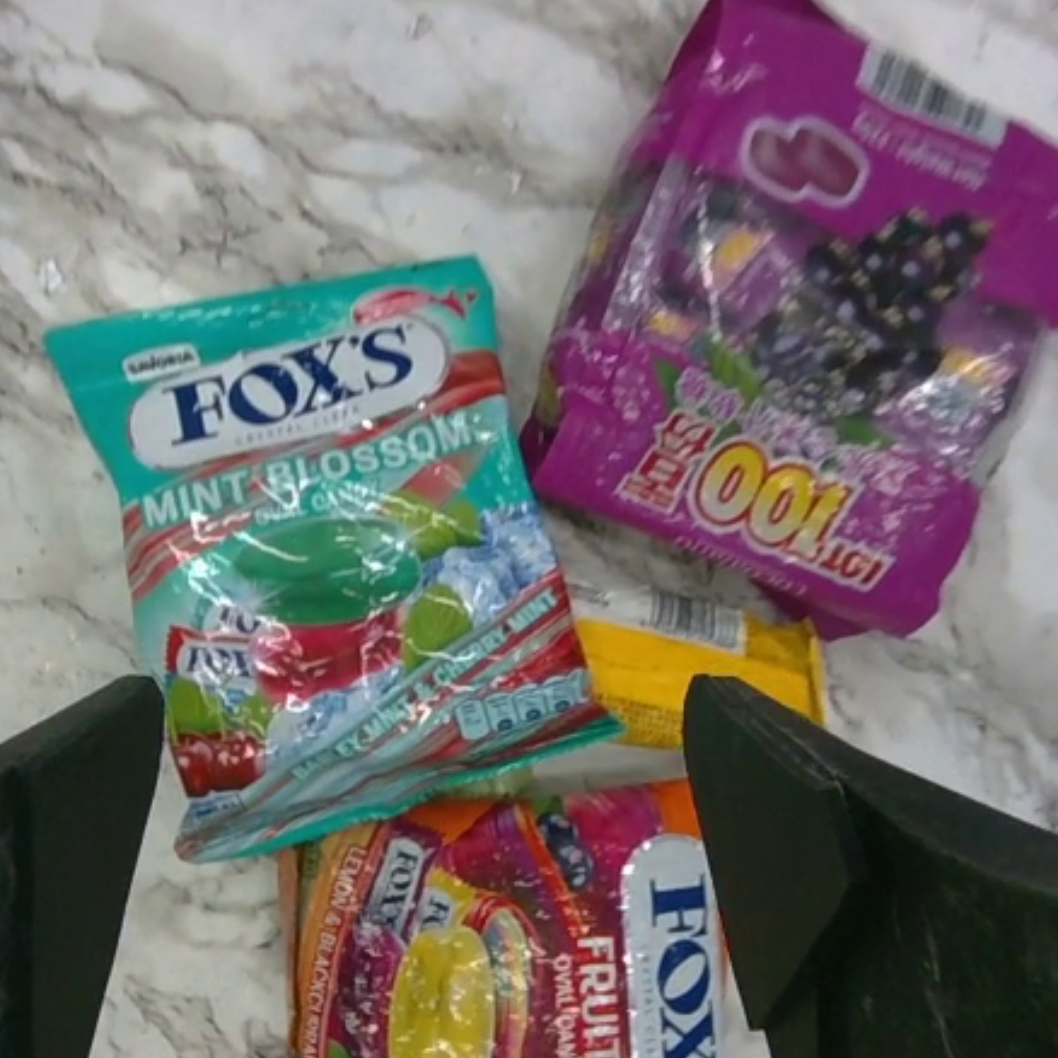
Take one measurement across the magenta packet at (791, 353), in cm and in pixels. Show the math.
Real size ≈ 15.5 cm
Edge pixels: (703, 551), (921, 67)
Size in pixels = sqrt((921 - 703)^2 + (551 - 67)^2) = 531 px
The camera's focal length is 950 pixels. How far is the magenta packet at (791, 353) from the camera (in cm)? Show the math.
Distance = focal length * real size / size in pixels = 950 * 15.5 / 531 = 27.7 cm
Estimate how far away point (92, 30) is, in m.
0.297
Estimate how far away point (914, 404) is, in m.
0.269
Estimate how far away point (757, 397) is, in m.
0.268
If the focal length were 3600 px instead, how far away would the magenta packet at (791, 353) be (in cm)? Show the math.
Distance = focal length * real size / size in pixels = 3600 * 15.5 / 531 = 105.1 cm
